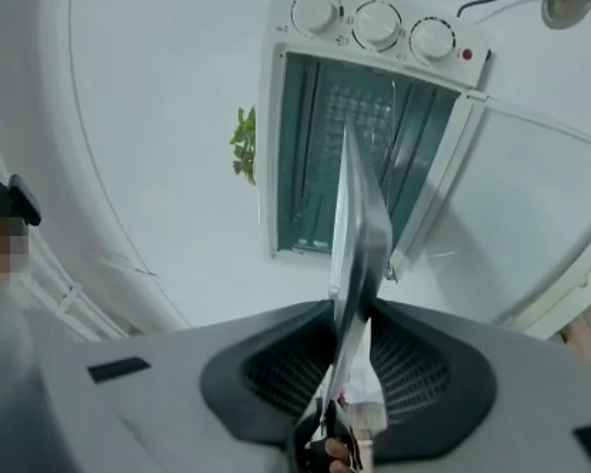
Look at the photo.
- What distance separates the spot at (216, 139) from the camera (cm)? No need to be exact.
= 72
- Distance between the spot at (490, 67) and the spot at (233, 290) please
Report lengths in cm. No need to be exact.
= 160
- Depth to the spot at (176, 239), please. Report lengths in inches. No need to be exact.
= 48
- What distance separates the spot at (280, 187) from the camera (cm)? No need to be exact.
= 33
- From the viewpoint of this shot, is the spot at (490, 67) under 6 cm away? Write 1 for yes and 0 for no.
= 0
